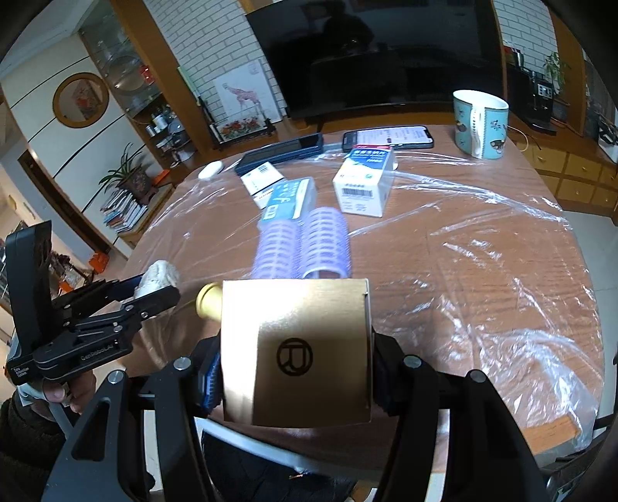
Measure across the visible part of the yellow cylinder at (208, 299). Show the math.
Real span ≈ 3.4 cm
Edges: (208, 319), (209, 283)
Apparent span = √((209 − 208)² + (319 − 283)²) = 36 px
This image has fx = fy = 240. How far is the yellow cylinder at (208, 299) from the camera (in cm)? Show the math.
Depth = focal length × real span ÷ apparent span = 240 × 3.4 ÷ 36 = 22.7 cm
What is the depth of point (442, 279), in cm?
18.0
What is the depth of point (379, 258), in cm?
21.3
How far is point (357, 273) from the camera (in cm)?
21.3
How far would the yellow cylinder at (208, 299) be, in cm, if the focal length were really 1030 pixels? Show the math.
Depth = focal length × real span ÷ apparent span = 1030 × 3.4 ÷ 36 = 97.3 cm
